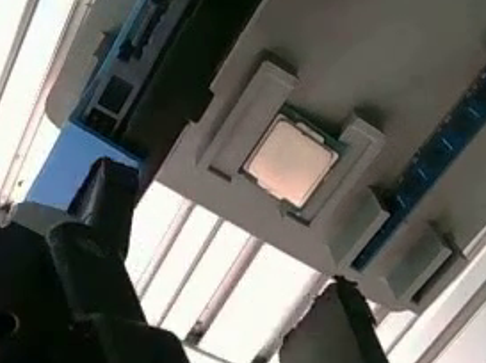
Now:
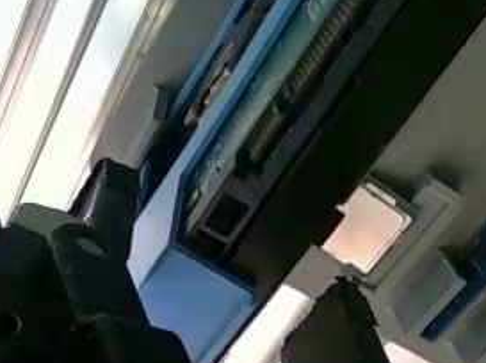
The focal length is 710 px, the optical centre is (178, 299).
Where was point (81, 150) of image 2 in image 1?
[36, 99]
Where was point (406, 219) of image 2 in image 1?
[334, 156]
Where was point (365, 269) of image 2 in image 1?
[299, 204]
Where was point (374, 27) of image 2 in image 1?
out of view
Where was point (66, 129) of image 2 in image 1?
[23, 75]
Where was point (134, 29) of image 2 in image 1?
out of view
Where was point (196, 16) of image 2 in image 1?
out of view
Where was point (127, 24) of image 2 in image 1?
out of view
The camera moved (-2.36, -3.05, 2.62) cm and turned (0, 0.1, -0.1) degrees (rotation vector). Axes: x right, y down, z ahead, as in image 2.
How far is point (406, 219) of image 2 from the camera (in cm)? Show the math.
Same point in image 1: (334, 156)
Lens distortion: small
With the camera's turn undone = (334, 156) rotated by (0, -0.1, 0.1) degrees = (333, 156)
Disparity in x = 333 - 406 = -73 px
Pixels from centre = 333 - 178 = 155 px
Depth = (focal length × move right - pixels from centre × move ahead) / disparity = (710 × (-2.36) - 155 × 2.62) / (-73) = (-1675.6 - 406.1) / (-73) = -2081.7 / (-73) = 28.5 cm
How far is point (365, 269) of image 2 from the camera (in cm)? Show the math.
Same point in image 1: (299, 204)
Lens distortion: small
With the camera's turn undone = (299, 204) rotated by (0, -0.1, 0.1) degrees = (298, 204)
Disparity in x = 298 - 365 = -67 px
Pixels from centre = 298 - 178 = 120 px
Depth = (focal length × move right - pixels from centre × move ahead) / disparity = (710 × (-2.36) - 120 × 2.62) / (-67) = (-1675.6 - 314.4) / (-67) = -1990 / (-67) = 29.7 cm
